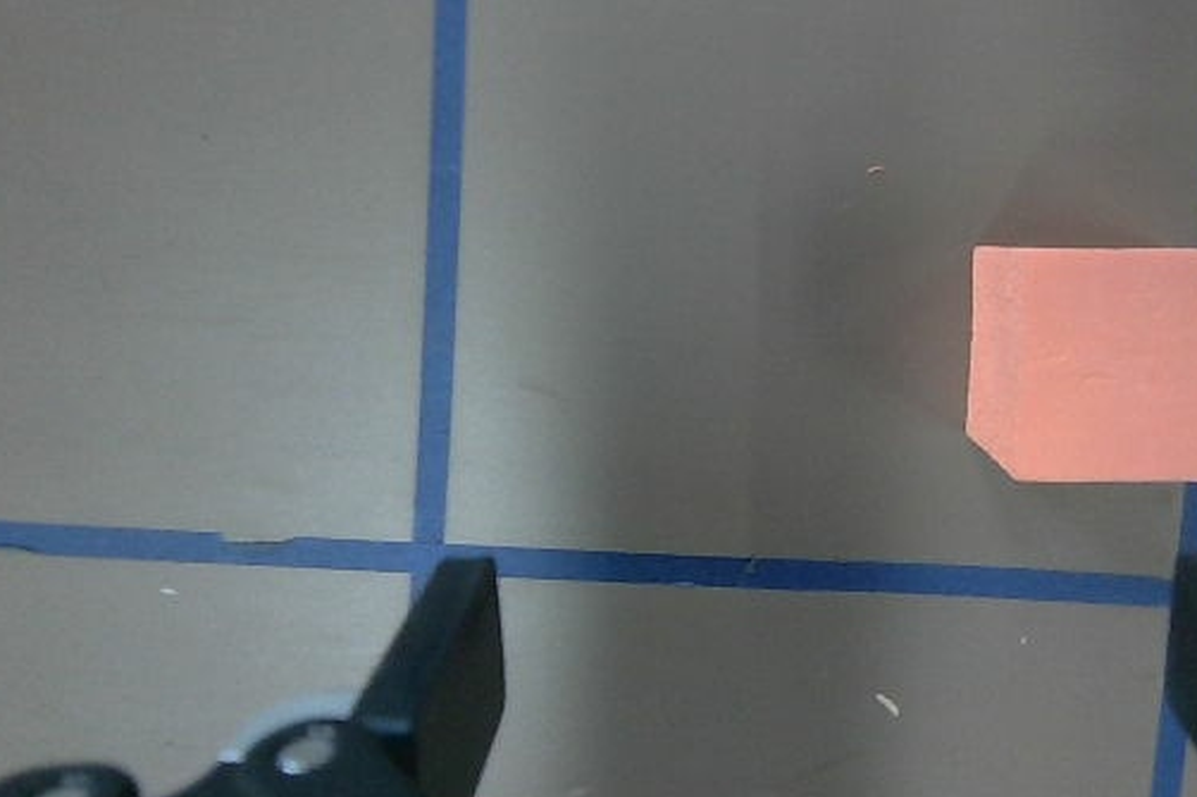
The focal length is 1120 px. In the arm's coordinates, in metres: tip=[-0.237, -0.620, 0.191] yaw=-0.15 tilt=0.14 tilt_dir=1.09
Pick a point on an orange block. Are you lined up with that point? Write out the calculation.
Orange block: at (1109, 356)
Spot straight below the gripper: (775, 398)
Offset right in the picture ≈ 0.084 m
Offset up in the picture ≈ 0.019 m
Picture right, in the arm's axes = (cos(yaw), sin(yaw)) = (cos(-0.15), sin(-0.15)) = (0.989, -0.149)
Picture up, in the arm's axes = (-sin(yaw), cos(yaw)) = (0.149, 0.989)
Move = offset right × picture right + offset up × picture up = 0.084 × (0.989, -0.149) + 0.019 × (0.149, 0.989) = (0.086, 0.006) m
Target = tip + move = (-0.237, -0.620) + (0.086, 0.006) = (-0.151, -0.614) m
Length of the move = √(0.086² + 0.006²) = 0.086 m
Lined up (within 0.02 m)? 0.086 ≥ 0.02, so no
